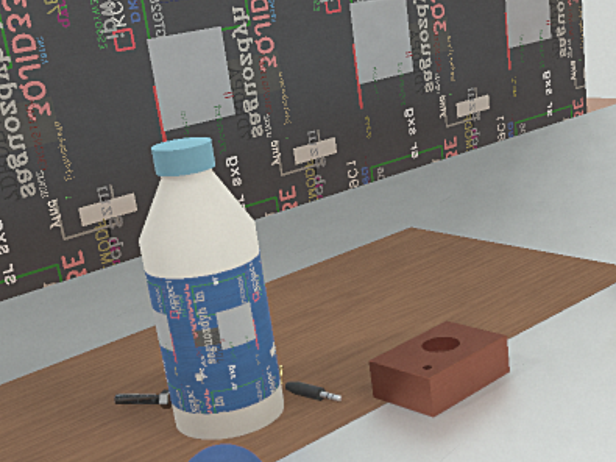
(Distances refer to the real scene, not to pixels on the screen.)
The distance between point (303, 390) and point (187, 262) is 10.8 cm.
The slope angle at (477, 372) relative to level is 90 deg.
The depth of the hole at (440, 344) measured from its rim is 0.8 cm.
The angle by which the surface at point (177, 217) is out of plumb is 30 deg.
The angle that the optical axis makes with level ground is 16 deg.
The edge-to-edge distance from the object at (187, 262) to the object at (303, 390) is 0.4 cm.
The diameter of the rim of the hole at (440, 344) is 2.1 cm.
